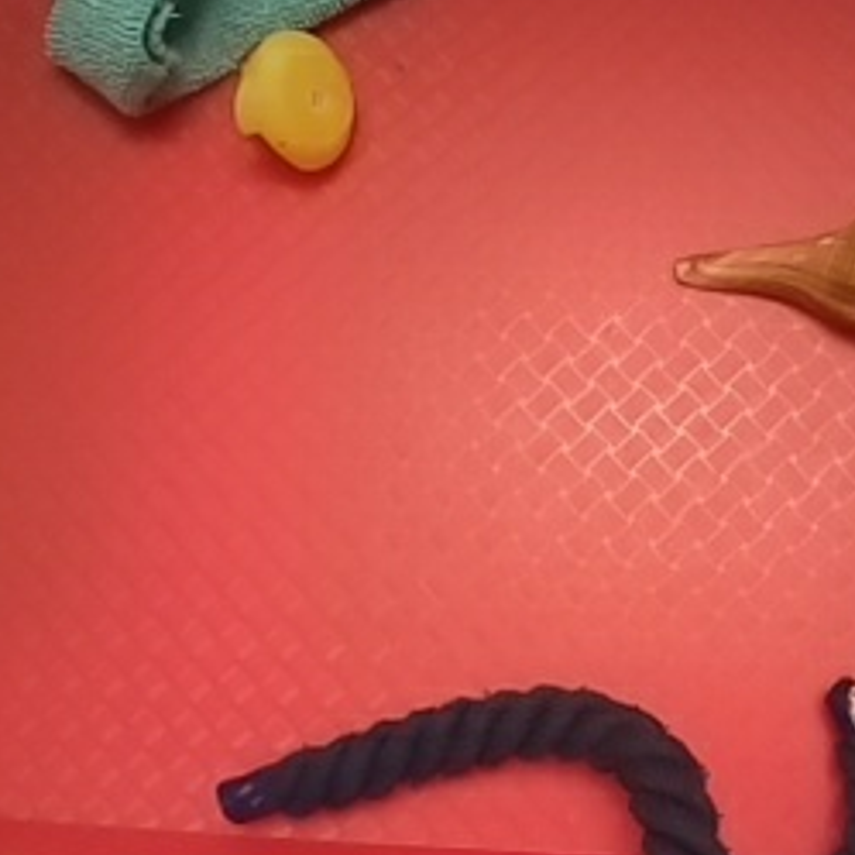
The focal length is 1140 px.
**Measured horizontally, which side edge of the photo is a shorter distance from the glossy yellow rubber duck: left or right?**
left

**Should someone behind the camera, looking the same way, grab the glossy yellow rubber duck with their left or right hand to avoid reaching across their body?**
left

